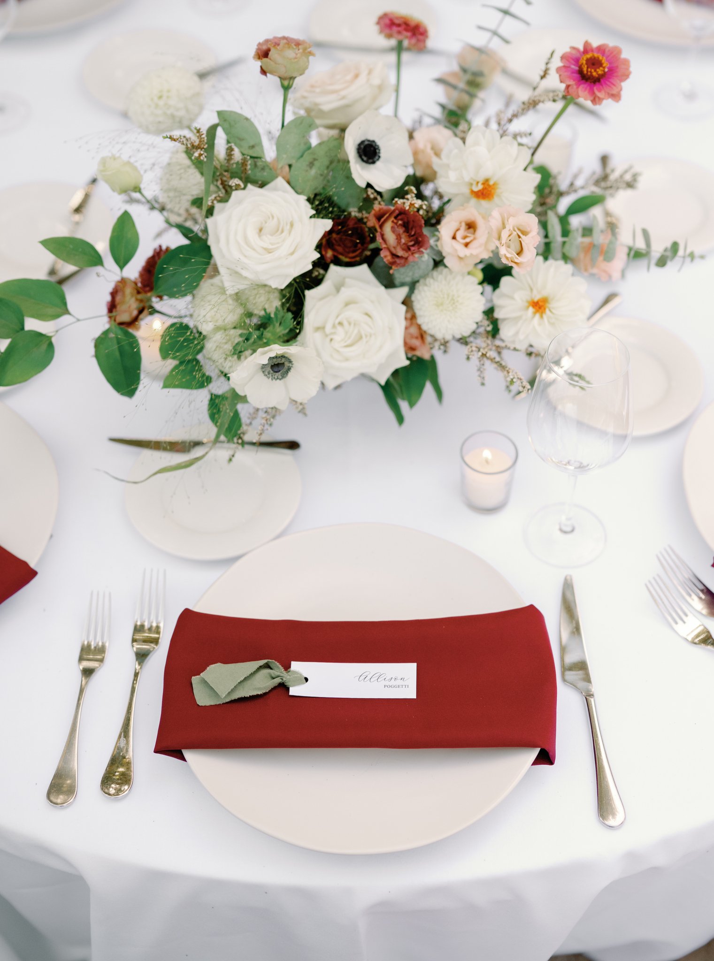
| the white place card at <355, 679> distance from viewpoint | 876 millimetres |
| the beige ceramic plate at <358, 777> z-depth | 842 millimetres |
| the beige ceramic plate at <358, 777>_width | 247 millimetres |
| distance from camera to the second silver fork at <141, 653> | 924 millimetres |
